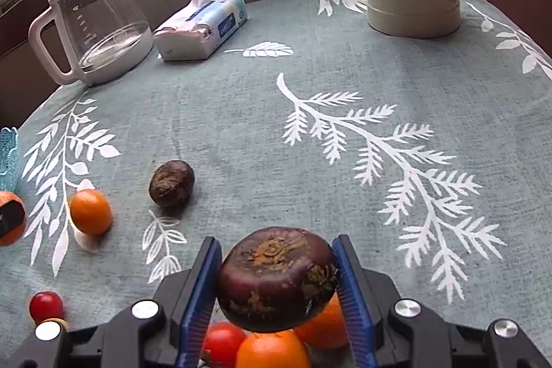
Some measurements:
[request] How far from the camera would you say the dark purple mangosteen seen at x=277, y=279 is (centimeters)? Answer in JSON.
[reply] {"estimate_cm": 9.5}
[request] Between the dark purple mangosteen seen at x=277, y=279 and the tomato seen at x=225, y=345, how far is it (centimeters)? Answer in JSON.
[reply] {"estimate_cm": 8.6}
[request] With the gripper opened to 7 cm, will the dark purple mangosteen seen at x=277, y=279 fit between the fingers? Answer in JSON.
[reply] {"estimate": true}
